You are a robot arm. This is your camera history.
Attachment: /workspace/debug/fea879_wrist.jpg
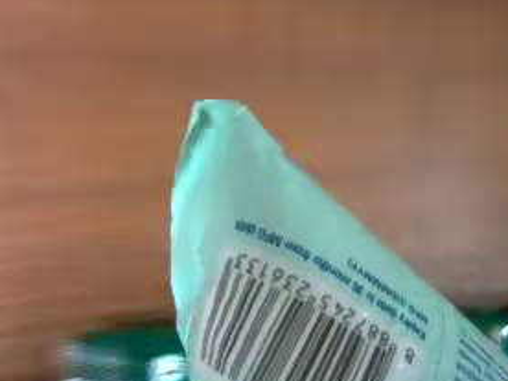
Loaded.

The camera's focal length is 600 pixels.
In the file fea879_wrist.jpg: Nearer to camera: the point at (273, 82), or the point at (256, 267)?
The point at (256, 267) is closer to the camera.

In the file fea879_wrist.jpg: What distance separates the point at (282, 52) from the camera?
The camera is 324 mm from the point at (282, 52).

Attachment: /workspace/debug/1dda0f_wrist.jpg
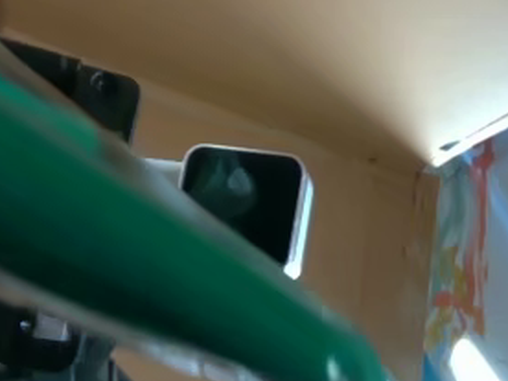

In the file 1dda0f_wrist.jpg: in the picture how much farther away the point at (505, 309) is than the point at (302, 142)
Depth difference is 1496 mm.

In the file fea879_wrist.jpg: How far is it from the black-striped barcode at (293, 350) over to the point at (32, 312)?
Looks like 247 mm.

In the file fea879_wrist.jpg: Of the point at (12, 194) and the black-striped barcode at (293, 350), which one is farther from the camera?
The point at (12, 194) is further away.

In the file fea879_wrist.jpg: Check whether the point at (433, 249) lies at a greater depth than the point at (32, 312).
Yes

